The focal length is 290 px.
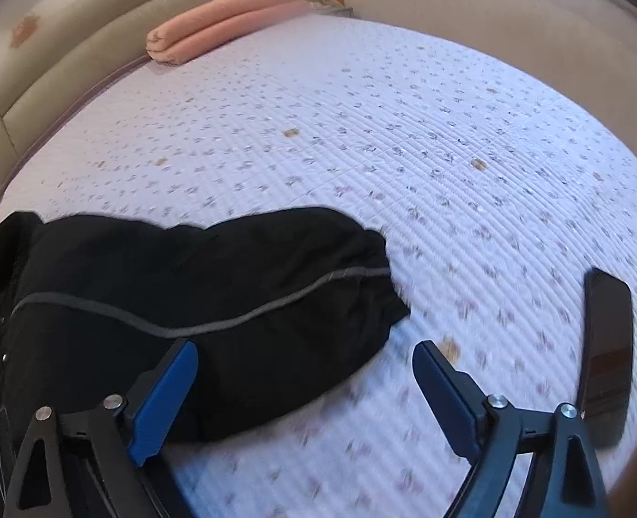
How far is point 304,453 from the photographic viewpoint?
0.151 metres

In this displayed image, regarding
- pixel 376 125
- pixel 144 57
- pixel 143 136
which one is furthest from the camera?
pixel 144 57

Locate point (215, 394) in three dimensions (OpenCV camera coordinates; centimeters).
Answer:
(-6.2, 8.3, 15.2)

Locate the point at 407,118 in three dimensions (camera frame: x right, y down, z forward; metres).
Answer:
(0.114, -0.178, 0.319)

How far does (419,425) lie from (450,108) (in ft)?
1.243

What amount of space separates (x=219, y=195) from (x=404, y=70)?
1.278ft

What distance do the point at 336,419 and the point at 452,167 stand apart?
25.5 centimetres

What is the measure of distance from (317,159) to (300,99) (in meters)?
0.162

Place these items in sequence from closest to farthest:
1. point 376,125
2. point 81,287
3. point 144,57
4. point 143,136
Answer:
point 81,287, point 376,125, point 143,136, point 144,57

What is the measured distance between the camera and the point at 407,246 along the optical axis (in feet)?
0.728

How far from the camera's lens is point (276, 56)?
0.545 meters

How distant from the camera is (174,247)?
0.650ft

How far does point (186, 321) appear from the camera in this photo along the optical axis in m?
0.167

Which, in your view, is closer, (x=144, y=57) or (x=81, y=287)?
(x=81, y=287)

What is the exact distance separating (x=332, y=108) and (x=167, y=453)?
16.84 inches

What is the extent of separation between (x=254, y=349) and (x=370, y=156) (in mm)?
224

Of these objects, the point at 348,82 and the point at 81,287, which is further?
the point at 348,82

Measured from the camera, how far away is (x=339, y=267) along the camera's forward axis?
0.620ft

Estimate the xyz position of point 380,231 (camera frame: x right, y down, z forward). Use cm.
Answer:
(5.2, -2.3, 23.3)

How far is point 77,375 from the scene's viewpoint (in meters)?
0.121

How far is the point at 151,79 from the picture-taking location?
2.397ft

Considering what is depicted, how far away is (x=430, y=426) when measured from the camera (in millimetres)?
149

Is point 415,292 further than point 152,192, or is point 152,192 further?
point 152,192
